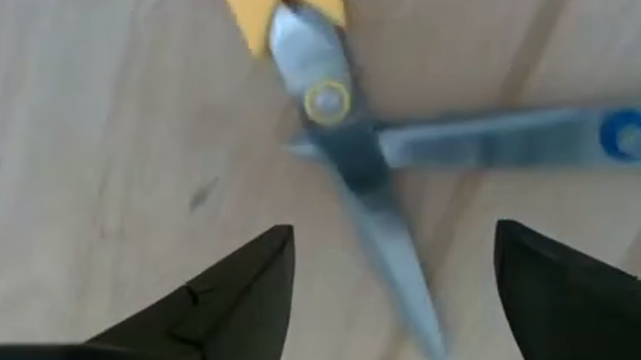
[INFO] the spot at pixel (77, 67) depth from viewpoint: 13.3 centimeters
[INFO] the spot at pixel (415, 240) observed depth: 13.0 centimeters
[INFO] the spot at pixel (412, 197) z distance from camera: 12.7 centimeters
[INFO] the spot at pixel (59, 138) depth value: 14.2 centimeters
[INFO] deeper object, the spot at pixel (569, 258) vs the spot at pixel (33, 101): the spot at pixel (33, 101)
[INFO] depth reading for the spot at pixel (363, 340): 14.4 centimeters
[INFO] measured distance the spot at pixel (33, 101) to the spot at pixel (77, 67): 1.9 centimeters
